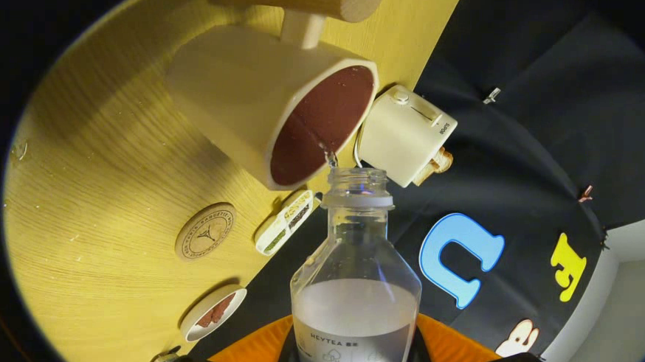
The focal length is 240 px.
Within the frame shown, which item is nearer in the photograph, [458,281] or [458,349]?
[458,349]

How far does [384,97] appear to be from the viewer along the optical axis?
0.43 meters

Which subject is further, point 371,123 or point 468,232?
point 468,232

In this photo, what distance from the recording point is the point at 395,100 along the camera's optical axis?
0.42 metres

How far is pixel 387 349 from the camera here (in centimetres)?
7.8

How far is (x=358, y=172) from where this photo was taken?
0.10 meters

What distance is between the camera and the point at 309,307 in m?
0.09

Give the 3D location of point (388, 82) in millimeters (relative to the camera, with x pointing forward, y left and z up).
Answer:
(441, -123, 234)

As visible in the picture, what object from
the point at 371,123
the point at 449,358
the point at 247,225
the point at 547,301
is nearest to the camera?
the point at 449,358

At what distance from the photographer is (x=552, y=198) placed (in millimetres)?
749

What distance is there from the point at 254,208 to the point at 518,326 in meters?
1.05

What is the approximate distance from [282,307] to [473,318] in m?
0.65

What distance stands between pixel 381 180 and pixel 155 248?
0.22 metres

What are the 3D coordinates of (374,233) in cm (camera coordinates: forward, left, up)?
(10.2, -2.3, -2.6)

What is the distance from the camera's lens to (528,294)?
58.5 centimetres

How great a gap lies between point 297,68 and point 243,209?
27.5cm

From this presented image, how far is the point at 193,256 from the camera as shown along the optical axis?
0.24m

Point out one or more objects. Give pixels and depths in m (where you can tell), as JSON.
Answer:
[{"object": "small round white-rimmed dish", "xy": [214, 311]}, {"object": "clear bottle", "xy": [356, 284]}, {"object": "round wooden coaster", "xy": [205, 231], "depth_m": 0.245}, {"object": "cream cup", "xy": [264, 101], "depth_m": 0.063}, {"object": "yellow wooden table", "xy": [101, 183]}]
